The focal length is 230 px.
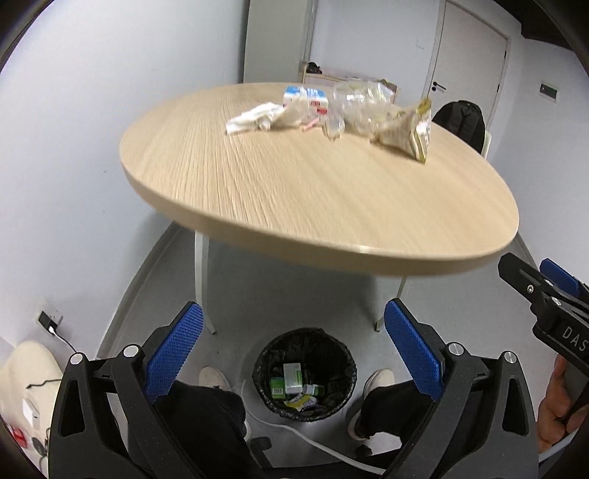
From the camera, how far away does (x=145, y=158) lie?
0.196m

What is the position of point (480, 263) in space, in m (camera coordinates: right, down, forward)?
(0.171, 0.019, 0.151)

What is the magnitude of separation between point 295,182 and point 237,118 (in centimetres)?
13.8

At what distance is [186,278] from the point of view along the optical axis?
3.041ft

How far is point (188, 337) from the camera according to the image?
96mm

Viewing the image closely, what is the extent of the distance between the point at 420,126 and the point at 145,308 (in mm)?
1061

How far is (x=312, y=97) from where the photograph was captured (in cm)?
26.9

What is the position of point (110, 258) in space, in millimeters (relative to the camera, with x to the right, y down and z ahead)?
(-680, 58, 648)

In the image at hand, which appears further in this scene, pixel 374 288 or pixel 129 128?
pixel 374 288

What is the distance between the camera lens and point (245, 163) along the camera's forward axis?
19.3cm

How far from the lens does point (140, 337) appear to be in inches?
27.52

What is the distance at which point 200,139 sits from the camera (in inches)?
9.08

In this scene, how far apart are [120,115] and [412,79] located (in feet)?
7.938

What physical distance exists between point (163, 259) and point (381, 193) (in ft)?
3.518

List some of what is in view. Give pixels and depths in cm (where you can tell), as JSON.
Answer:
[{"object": "black-lined bin", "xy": [304, 373], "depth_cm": 69.3}, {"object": "round wooden table", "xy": [294, 192], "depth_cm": 16.6}, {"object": "crumpled white tissue", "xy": [254, 119], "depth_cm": 24.4}, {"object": "gold snack bag", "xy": [408, 130], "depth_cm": 22.6}, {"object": "clear plastic bag", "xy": [358, 105]}, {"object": "white cable", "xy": [332, 453]}]

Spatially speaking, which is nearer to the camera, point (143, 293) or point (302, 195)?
point (302, 195)

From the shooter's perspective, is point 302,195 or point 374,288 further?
point 374,288

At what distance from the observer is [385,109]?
25.0 centimetres
